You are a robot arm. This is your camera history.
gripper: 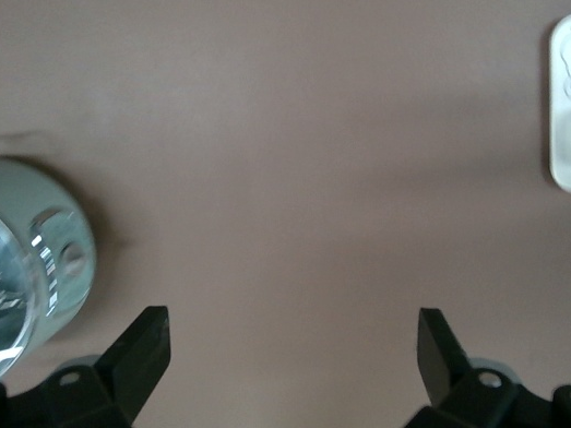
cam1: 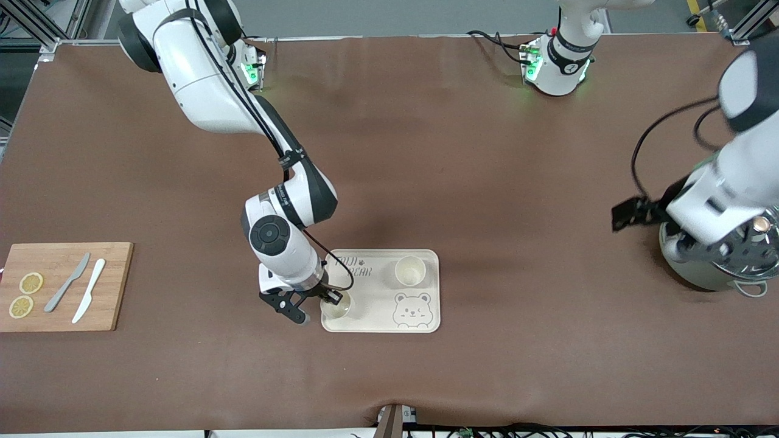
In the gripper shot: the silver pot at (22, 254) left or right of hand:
left
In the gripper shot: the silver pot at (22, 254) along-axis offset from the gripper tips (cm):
26.0
